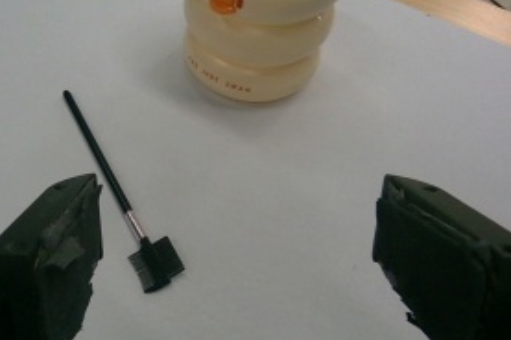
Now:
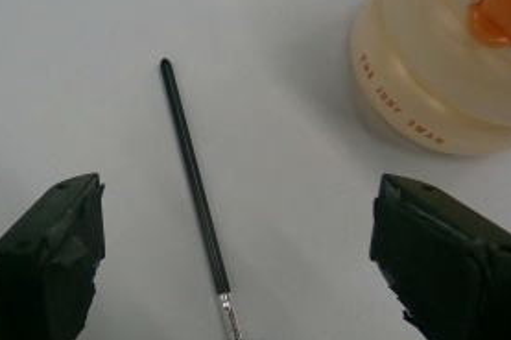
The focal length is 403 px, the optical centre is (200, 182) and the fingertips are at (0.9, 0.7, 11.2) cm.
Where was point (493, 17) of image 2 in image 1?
out of view
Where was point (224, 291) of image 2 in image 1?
[127, 209]
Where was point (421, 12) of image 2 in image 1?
[198, 15]
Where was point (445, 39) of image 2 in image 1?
[213, 23]
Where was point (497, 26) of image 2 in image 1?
[222, 2]
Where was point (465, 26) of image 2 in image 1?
[213, 9]
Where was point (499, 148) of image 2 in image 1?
[301, 85]
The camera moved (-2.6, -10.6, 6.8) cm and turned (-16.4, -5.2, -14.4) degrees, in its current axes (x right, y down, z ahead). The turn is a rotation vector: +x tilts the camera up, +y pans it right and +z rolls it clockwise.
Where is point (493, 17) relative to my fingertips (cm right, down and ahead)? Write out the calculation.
Same point in image 1: out of view, so can't triangulate
Depth by eye ≈ 12.0 cm
Right of the camera = (x − centre x) × depth ÷ focal length = (493 − 200) × 12.0 ÷ 403 = 8.7 cm
Down from the camera = (y − centre y) × depth ÷ focal length = (17 − 182) × 12.0 ÷ 403 = -4.9 cm
From the fingertips = (right, down, depth) − fingertips = (8.7, -4.9, 12.0) − (0.9, 0.7, 11.2) = (7.8, -5.6, 0.8) cm
Between the fingers? no
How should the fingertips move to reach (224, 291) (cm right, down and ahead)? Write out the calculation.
Same point in image 1: (127, 209)
Lens distortion: small
With the camera's turn undone = (127, 209) rotated by (16.4, 5.2, 14.4) degrees = (173, 79)
Disparity in y = 79 − 291 = -212 px
Pixels from centre = 79 − 182 = -103 px
Depth = (focal length × move down − pixels from centre × move ahead) ÷ disparity = (403 × (-10.6) − (-103) × 6.8) ÷ (-212) = (-4271.8 − (-700.4)) ÷ (-212) = -3571.4 ÷ (-212) = 16.8 cm
Right of the camera = (x − centre x) × depth ÷ focal length = (224 − 200) × 16.8 ÷ 403 = 1.0 cm
Down from the camera = (y − centre y) × depth ÷ focal length = (291 − 182) × 16.8 ÷ 403 = 4.5 cm
From the fingertips = (right, down, depth) − fingertips = (1.0, 4.5, 16.8) − (0.9, 0.7, 11.2) = (0.1, 3.8, 5.6) cm
Between the fingers? no
